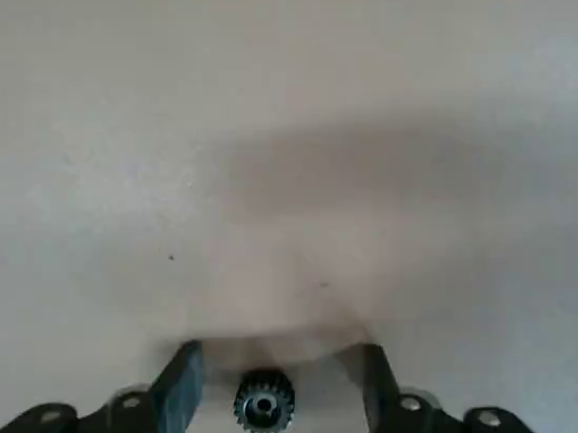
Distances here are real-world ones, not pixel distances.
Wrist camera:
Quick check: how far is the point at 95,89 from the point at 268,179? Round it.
7 cm
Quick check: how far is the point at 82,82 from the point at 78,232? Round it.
5 cm
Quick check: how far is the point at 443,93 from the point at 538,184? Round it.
5 cm
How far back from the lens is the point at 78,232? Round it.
15 cm
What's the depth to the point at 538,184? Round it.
14 cm
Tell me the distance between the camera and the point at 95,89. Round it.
15 cm
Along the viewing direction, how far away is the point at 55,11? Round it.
15 cm
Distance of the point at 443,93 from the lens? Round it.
14 cm
